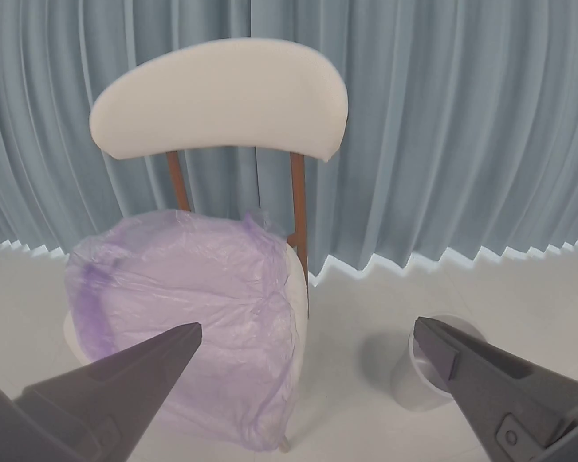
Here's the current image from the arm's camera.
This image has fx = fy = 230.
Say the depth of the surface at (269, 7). 408 mm.
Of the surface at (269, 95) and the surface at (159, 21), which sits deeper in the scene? The surface at (159, 21).
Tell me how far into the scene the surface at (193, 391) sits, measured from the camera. 235 mm.
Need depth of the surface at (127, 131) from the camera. 347 mm.
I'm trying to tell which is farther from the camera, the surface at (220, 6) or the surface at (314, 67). The surface at (220, 6).
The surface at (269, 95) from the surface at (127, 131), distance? 274 mm.
